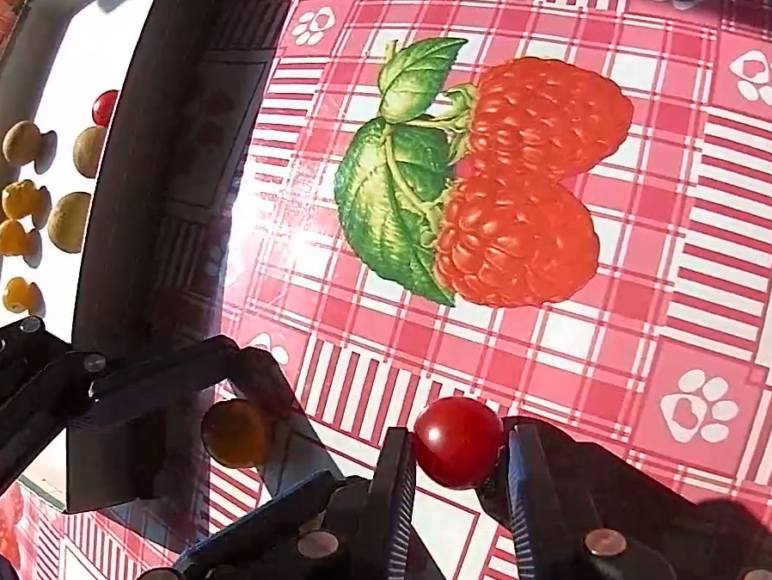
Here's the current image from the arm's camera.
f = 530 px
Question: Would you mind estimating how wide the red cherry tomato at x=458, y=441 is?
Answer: 2.1 cm

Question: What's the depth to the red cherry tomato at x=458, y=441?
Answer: Somewhere near 11.5 cm.

